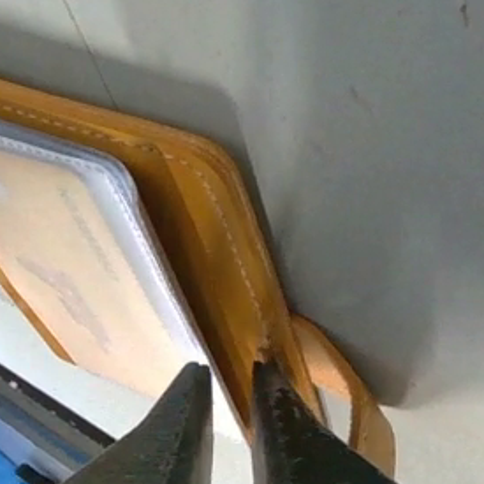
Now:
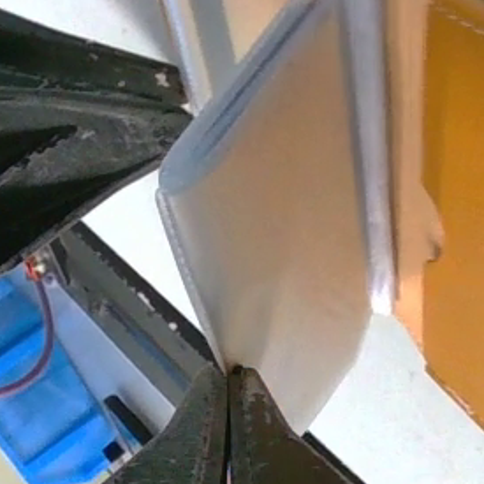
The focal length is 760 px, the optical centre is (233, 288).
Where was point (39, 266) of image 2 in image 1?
out of view
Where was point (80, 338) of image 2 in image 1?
out of view
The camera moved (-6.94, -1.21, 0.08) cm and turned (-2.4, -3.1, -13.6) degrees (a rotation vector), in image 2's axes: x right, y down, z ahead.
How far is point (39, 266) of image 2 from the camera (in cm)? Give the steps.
Match in image 1: out of view, so can't triangulate
Depth by eye: about 58.3 cm
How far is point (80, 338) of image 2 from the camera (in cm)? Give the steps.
Match in image 1: out of view, so can't triangulate
Depth by eye: about 67.6 cm
